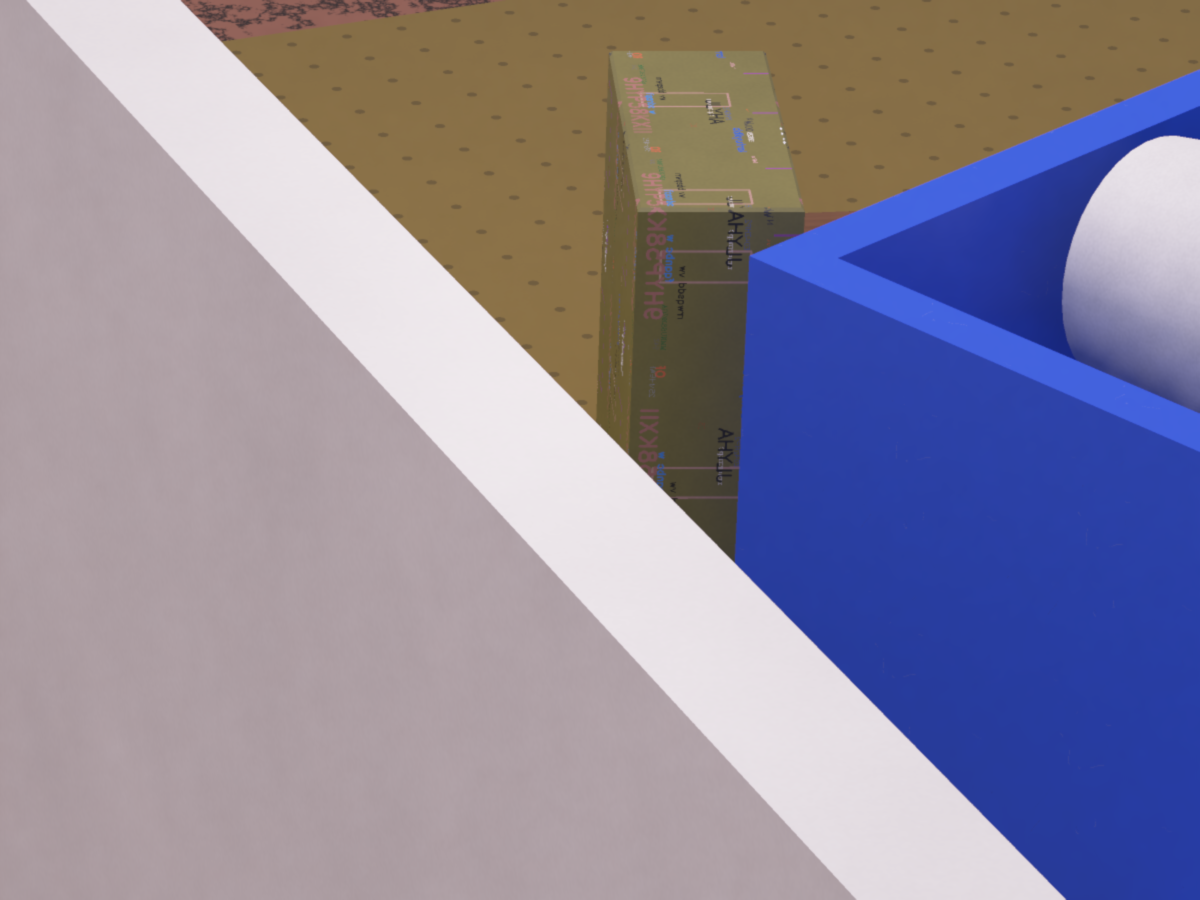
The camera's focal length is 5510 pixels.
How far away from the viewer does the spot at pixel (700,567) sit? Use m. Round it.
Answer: roughly 0.63 m
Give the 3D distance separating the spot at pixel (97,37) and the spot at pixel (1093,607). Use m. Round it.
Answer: roughly 0.46 m
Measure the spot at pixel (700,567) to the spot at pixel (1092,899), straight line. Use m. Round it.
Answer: roughly 0.59 m
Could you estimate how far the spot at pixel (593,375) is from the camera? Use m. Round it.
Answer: roughly 1.55 m
